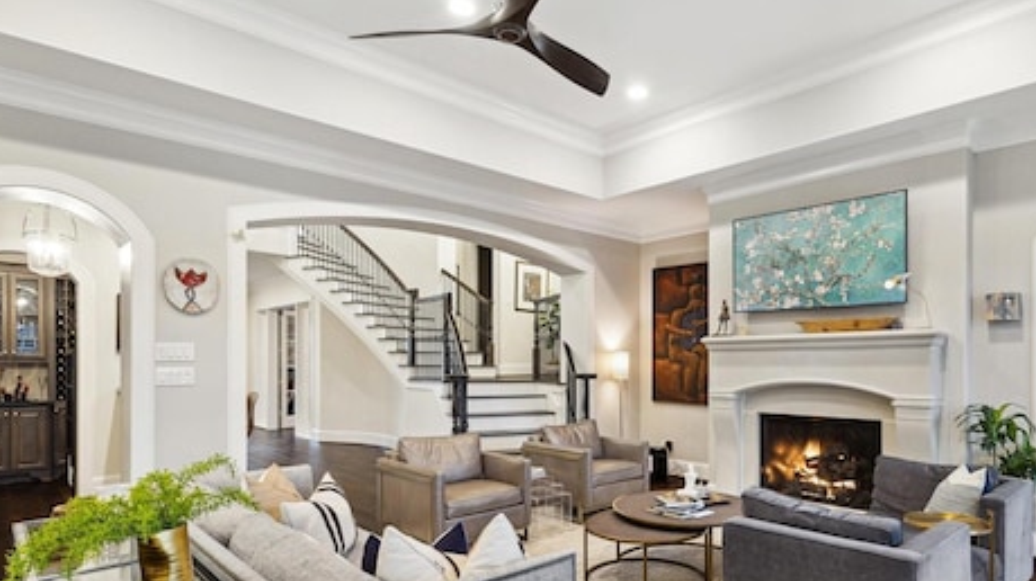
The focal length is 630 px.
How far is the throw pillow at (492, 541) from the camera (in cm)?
189.5
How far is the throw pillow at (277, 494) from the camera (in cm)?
319.7
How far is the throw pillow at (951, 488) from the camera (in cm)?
332.2
